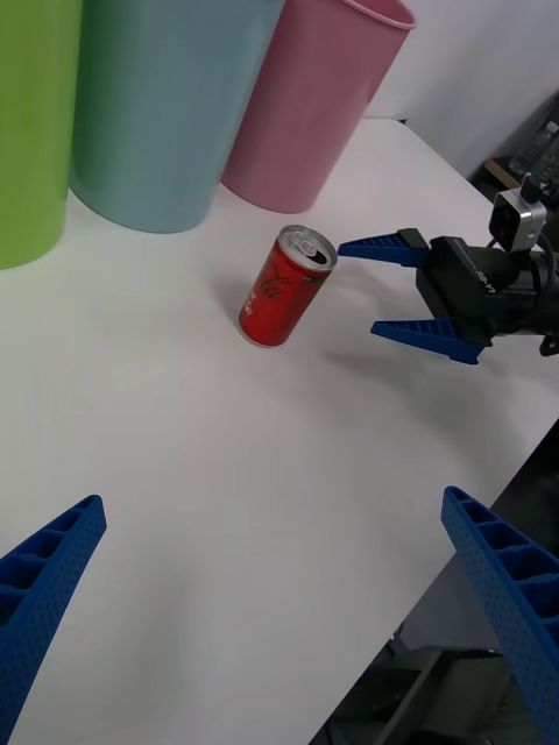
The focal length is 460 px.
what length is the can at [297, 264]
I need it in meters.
around 0.109 meters
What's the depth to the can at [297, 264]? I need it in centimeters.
around 35.2 centimeters
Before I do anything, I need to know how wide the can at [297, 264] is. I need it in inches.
around 1.9 inches
